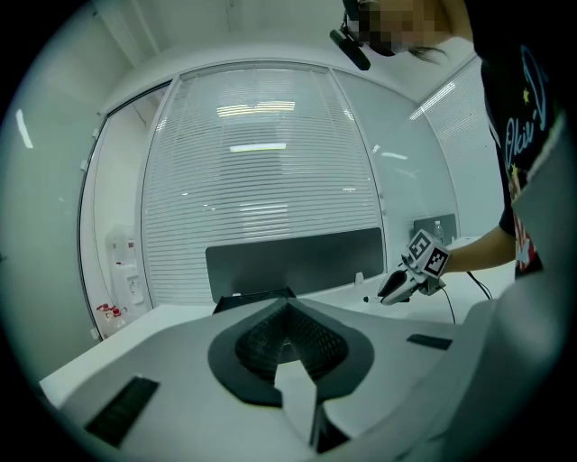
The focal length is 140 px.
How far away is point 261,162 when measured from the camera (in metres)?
0.578

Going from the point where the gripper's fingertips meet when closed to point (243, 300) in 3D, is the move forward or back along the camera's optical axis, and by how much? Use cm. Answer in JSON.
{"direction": "forward", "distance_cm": 29.8}

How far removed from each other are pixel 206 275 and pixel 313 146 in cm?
77.8

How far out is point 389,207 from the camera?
0.640 meters

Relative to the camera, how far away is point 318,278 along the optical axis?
537 millimetres

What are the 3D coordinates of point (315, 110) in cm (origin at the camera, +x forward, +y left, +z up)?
(64.3, -16.8, 70.0)

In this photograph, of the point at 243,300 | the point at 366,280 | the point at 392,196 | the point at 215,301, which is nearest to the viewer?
the point at 243,300

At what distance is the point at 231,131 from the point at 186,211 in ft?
1.484

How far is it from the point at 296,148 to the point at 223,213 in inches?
18.00

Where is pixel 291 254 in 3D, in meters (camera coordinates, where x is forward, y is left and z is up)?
(0.527, -0.020, -0.101)

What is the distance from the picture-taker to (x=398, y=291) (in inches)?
9.69

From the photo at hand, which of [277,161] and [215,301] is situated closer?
[215,301]

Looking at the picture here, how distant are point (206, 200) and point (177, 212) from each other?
15.0cm

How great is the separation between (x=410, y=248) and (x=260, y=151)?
2.207 ft

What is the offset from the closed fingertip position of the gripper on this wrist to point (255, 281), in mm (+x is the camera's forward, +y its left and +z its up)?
(393, 128, -152)

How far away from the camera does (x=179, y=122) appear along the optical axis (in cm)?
53.6

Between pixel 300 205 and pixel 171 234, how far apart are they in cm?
59.2

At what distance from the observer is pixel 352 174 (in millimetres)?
630

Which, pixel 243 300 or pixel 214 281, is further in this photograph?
pixel 214 281

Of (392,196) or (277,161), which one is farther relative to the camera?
(392,196)

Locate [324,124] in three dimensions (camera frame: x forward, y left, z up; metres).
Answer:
(0.640, -0.211, 0.592)

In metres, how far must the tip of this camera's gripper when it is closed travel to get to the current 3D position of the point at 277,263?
0.419

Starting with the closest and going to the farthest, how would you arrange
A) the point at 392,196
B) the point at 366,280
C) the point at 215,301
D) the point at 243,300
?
the point at 243,300 < the point at 215,301 < the point at 366,280 < the point at 392,196

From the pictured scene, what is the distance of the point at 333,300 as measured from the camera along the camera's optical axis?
1.518ft

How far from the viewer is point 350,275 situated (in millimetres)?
556

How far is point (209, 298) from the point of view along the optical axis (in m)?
0.500

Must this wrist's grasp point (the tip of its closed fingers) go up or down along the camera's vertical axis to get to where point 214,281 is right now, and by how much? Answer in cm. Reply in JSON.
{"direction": "down", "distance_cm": 15.5}
